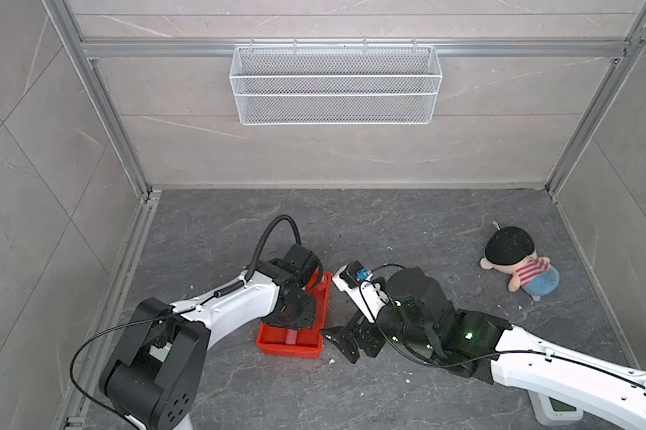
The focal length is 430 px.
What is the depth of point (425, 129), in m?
1.12
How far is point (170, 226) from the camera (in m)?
1.15
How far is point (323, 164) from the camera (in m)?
1.21
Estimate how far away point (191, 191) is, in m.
1.23
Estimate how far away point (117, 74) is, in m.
1.00
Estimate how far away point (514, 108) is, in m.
1.08
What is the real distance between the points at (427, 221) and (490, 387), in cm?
44.6
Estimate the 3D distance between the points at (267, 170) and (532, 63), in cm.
72.6
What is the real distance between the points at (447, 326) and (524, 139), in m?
0.77
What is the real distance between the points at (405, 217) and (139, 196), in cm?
77.5
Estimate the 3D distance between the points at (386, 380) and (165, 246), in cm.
64.5
